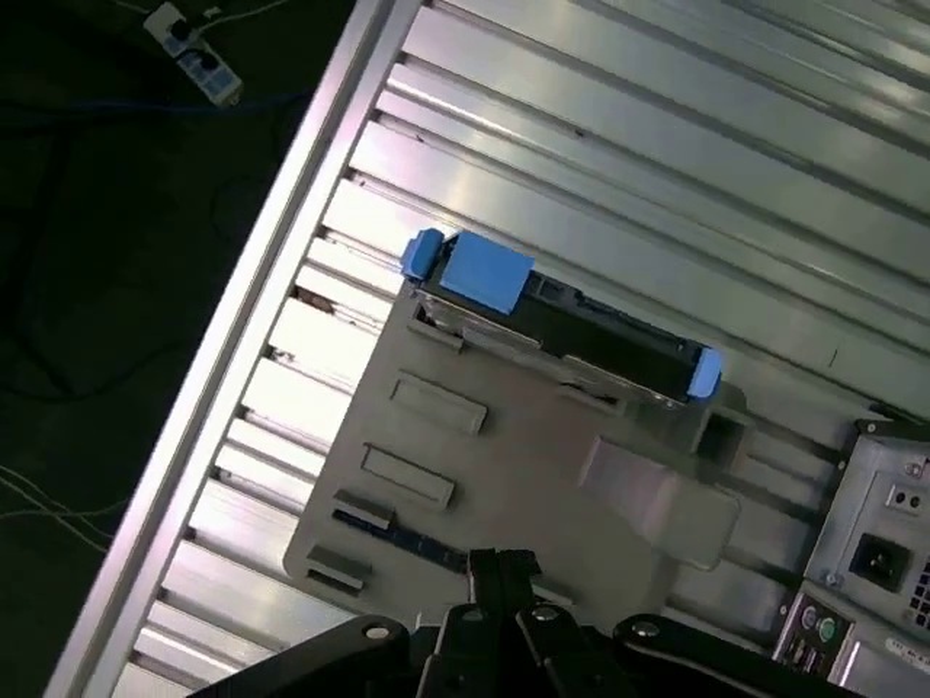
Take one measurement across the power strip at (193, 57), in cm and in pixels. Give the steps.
True size ~ 7.3 cm
Edges: (182, 68), (209, 43)
Size in pixels = sqrt((209 - 182)**2 + (68 - 43)**2) = 37 px
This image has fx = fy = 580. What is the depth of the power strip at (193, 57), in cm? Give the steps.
Depth = focal length * true size / size in pixels = 580 * 7.3 / 37 = 114.4 cm
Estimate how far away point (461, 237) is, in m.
0.19
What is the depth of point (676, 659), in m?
0.10
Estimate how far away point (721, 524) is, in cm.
20.3
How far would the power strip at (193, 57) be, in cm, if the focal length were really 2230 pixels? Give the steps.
Depth = focal length * true size / size in pixels = 2230 * 7.3 / 37 = 440.0 cm
